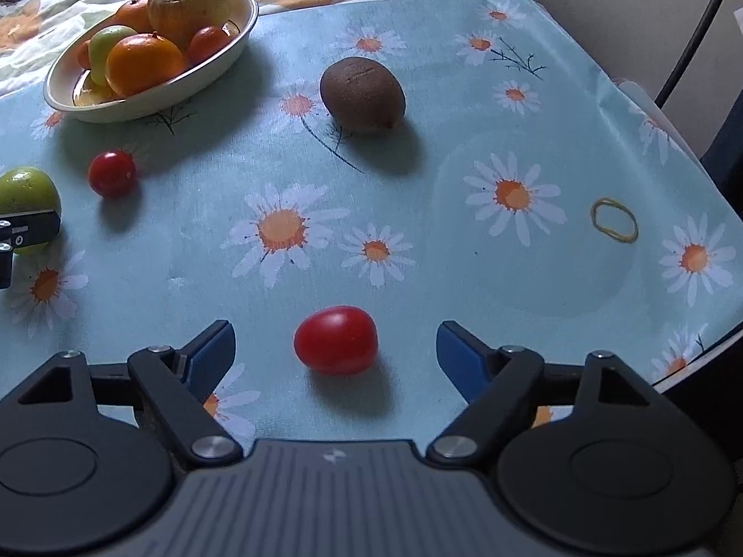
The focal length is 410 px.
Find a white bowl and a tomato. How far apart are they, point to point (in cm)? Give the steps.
White bowl: at (65, 73), depth ≈ 30.2 cm
Tomato: at (335, 340), depth ≈ 15.9 cm
Gap in the image plane ≈ 31.0 cm
Depth gap = 30.2 − 15.9 = 14.3 cm
Straight-line distance = √(gap in the image plane² + depth gap²) = √(31.0² + 14.3²) = 34.1 cm
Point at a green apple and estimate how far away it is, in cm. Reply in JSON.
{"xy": [105, 38], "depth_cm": 26.9}
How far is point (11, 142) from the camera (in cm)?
29.2
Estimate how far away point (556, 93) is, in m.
0.28
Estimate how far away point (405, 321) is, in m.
0.19
